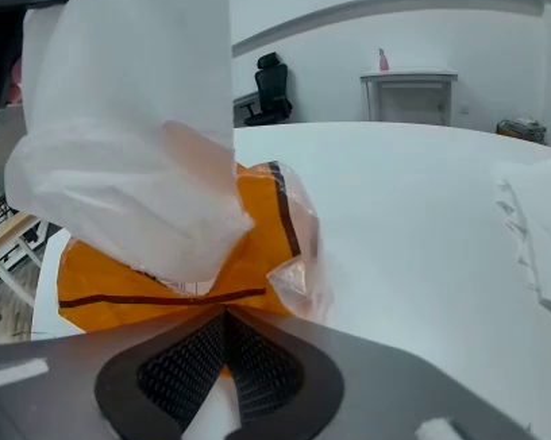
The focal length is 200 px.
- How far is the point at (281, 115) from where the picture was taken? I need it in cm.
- The point at (281, 115) sits 204 cm from the camera.
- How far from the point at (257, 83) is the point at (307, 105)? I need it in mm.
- Measured point to point, the point at (307, 105) and the point at (257, 83) are 649 mm apart.
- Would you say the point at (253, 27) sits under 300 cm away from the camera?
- yes
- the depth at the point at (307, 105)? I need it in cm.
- In camera coordinates, the point at (307, 105) has a depth of 214 cm.
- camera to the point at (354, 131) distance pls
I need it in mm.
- Relative to the camera, the point at (354, 131) sits at a depth of 338 mm.
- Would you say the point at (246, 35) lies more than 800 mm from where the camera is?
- yes
